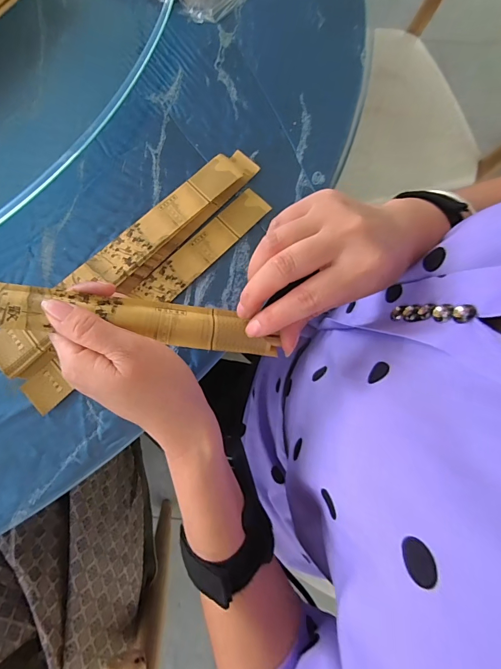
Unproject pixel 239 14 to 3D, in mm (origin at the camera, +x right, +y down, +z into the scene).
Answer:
(-11, -371, 366)

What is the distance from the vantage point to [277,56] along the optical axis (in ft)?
1.217

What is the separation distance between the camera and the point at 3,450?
11.11 inches

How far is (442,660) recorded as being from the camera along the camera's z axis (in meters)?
0.195

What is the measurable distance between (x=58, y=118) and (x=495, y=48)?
1.769 metres

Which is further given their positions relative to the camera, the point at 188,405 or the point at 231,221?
the point at 231,221

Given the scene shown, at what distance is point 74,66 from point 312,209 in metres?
0.330

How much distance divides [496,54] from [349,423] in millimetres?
1803

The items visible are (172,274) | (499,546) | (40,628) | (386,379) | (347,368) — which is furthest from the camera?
(40,628)

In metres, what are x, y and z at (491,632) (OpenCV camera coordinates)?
(0.083, 0.101, 0.180)

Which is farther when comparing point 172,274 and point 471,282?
point 172,274

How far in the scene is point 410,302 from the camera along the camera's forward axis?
0.903 ft

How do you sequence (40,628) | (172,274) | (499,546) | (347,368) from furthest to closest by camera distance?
(40,628), (172,274), (347,368), (499,546)

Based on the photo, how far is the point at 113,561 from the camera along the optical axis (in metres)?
0.512

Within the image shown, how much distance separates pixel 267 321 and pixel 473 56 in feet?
5.836

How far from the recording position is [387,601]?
21.5cm

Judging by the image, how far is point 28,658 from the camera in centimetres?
43.7

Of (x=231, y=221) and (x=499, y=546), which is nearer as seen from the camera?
(x=499, y=546)

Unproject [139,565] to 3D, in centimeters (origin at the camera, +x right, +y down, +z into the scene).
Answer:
(-15.7, 29.2, 55.0)

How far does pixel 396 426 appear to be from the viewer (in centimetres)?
22.4

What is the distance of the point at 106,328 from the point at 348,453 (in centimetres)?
15.8

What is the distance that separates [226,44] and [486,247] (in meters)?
0.337

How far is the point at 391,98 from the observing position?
75.0cm
